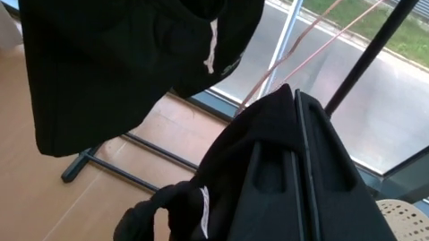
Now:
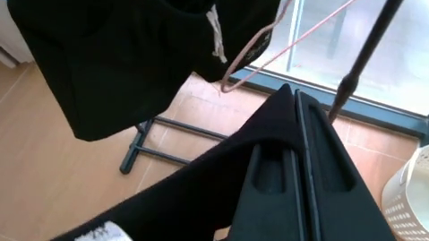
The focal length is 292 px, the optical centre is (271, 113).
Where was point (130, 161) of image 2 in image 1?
[75, 170]
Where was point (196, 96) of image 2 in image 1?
[164, 115]
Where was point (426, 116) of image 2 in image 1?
[382, 174]
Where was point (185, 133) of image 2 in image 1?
[144, 150]
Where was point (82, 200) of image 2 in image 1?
[8, 203]
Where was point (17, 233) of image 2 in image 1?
out of view
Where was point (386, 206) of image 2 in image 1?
out of view
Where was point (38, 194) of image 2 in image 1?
out of view
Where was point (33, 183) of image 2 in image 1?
out of view
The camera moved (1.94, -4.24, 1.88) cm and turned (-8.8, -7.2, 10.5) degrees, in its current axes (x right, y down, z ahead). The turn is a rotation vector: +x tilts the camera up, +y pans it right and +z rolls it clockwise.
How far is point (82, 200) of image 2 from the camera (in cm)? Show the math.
In image 1: (8, 203)
Lens distortion: too large to triangulate
Depth ≈ 121.1 cm
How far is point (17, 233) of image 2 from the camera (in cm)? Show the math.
In image 1: out of view, so can't triangulate
Depth ≈ 114.5 cm
